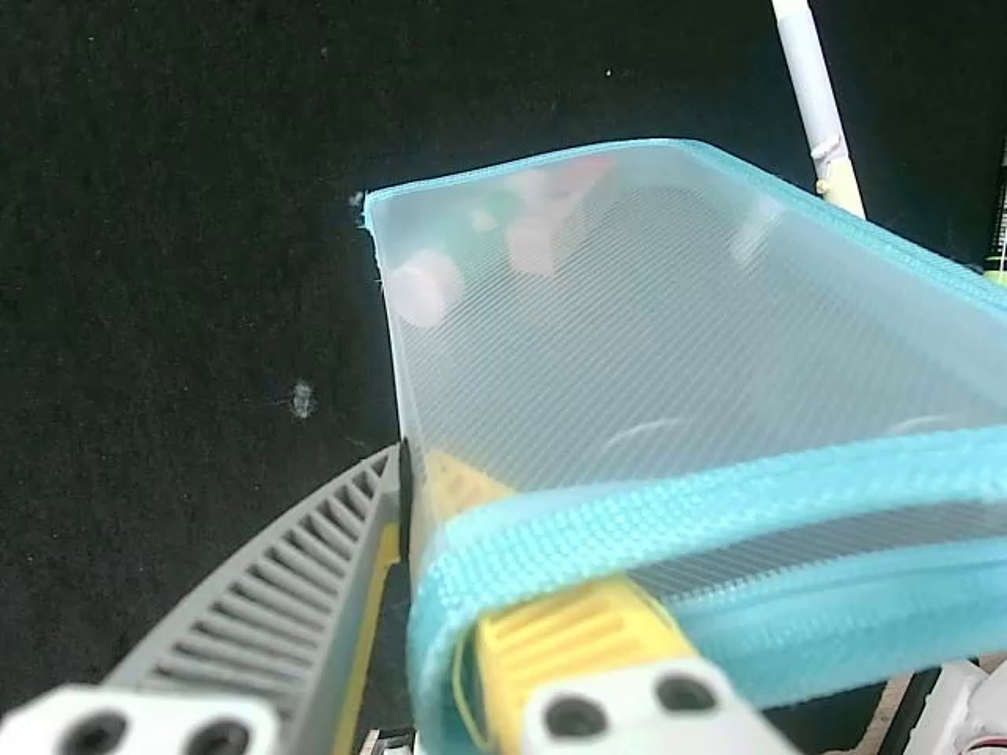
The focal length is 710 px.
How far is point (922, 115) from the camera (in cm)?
28.1
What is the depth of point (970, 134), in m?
0.282
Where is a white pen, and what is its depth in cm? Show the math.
Location: (811, 87)
Endpoints: (800, 114), (836, 104)
Apparent span = √((836 − 800)² + (114 − 104)²) = 37 px
True span ≈ 1.5 cm
Distance = focal length × true span / apparent span = 710 × 1.5 / 37 = 28.8 cm
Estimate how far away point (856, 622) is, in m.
0.108
